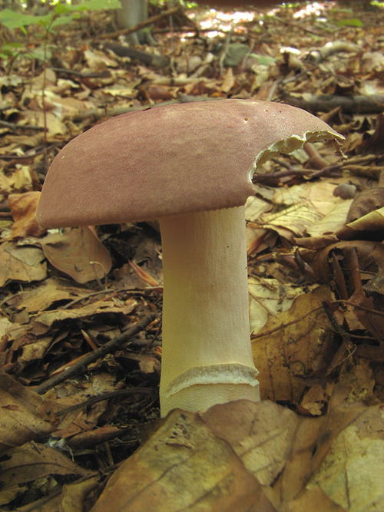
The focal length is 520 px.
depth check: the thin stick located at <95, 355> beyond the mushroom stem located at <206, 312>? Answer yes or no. Yes
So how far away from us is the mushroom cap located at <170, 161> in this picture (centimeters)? 14.4 cm
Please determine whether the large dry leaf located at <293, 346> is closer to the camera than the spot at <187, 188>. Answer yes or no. No
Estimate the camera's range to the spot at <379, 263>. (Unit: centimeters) 21.8 cm
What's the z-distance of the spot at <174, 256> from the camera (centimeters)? 18.6 cm
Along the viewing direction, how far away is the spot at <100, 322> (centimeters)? 25.3 cm
